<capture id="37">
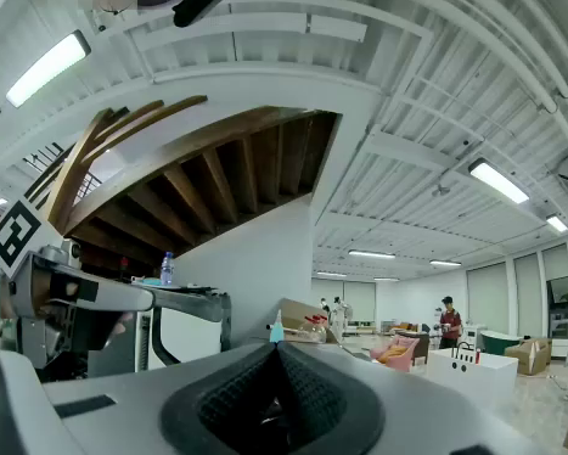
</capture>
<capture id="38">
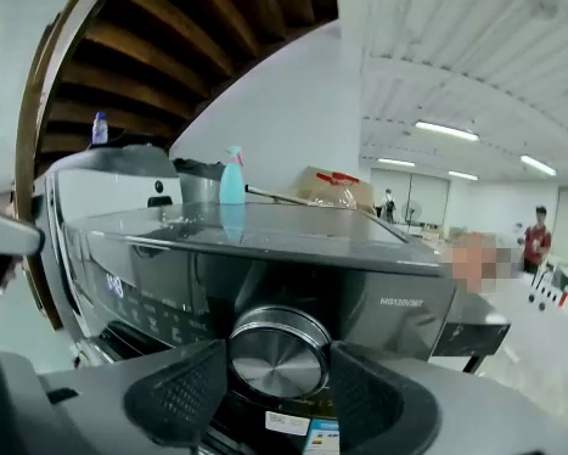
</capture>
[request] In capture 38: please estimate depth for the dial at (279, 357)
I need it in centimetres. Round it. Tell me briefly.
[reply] 9 cm.
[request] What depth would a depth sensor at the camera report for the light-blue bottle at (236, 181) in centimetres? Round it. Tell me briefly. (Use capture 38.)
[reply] Maybe 56 cm.
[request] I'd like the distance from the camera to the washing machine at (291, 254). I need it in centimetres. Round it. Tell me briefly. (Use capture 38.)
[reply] Roughly 10 cm.
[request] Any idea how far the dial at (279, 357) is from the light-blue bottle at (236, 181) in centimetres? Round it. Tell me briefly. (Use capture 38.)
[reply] Best guess: 54 cm.
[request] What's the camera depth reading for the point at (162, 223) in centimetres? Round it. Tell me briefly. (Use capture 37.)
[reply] Approximately 143 cm.
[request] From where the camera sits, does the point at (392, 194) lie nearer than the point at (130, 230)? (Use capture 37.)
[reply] nope
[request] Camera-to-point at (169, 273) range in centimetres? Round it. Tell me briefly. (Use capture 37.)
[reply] 94 cm, roughly.
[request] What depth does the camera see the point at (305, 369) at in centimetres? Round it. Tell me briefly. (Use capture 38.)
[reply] The camera is 9 cm from the point at (305, 369).
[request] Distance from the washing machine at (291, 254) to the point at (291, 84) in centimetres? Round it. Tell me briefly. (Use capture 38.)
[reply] Estimated: 179 cm.
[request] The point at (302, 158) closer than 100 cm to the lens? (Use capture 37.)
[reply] nope
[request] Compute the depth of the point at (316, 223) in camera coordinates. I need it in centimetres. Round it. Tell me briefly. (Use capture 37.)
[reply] 304 cm from the camera.
